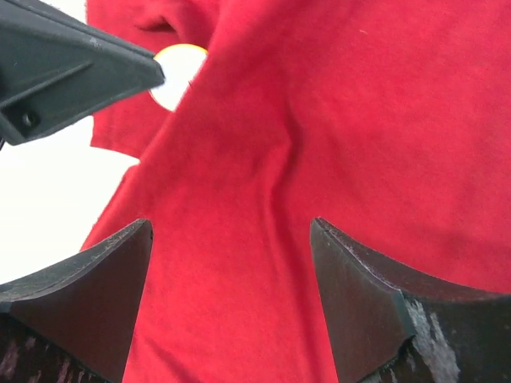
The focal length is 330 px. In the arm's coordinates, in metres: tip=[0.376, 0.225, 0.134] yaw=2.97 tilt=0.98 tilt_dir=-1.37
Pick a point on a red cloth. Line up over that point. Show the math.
Red cloth: at (348, 101)
Spot straight below the gripper: (306, 209)
Offset right in the picture ≈ 0.031 m
Offset up in the picture ≈ 0.076 m
Picture right, in the arm's axes = (cos(yaw), sin(yaw)) = (cos(2.97), sin(2.97)) = (-0.985, 0.171)
Picture up, in the arm's axes = (-sin(yaw), cos(yaw)) = (-0.171, -0.985)
Move = offset right × picture right + offset up × picture up = 0.031 × (-0.985, 0.171) + 0.076 × (-0.171, -0.985) = (-0.044, -0.070) m
Goal = tip + move = (0.376, 0.225) + (-0.044, -0.070) = (0.332, 0.155) m
Distance to move = √((-0.044)² + (-0.070)²) = 0.083 m
Lined up already (within 0.02 m)? 0.083 ≥ 0.02, so no
